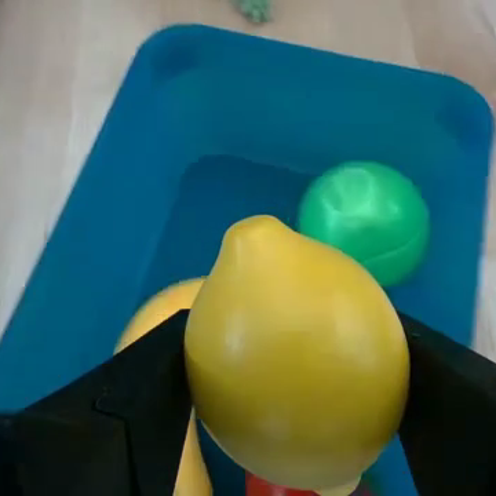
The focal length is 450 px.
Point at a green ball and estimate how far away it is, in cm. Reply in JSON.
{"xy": [364, 219], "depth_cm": 15.9}
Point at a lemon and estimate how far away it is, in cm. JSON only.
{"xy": [296, 354], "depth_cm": 7.0}
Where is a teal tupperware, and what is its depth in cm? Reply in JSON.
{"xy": [442, 117], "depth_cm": 15.9}
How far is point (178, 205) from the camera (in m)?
0.208
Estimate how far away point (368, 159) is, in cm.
18.2
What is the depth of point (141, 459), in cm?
6.5
